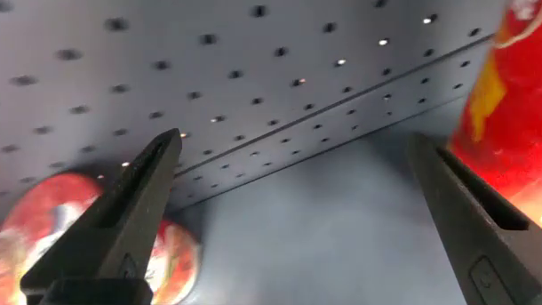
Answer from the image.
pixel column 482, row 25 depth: 15.7 cm.
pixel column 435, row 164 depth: 10.4 cm.
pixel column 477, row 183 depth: 9.2 cm.
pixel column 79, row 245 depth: 7.1 cm.
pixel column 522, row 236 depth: 7.5 cm.
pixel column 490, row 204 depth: 8.7 cm.
